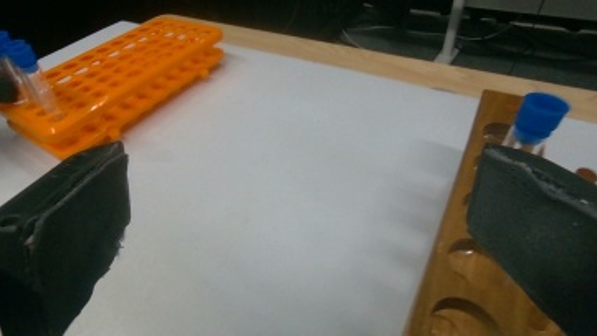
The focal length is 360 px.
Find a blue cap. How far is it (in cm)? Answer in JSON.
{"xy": [544, 108], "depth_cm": 14.9}
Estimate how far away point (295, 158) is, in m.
0.325
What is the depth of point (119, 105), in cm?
38.5
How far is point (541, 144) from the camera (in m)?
0.160
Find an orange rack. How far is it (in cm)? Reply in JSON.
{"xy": [121, 78], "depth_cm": 37.8}
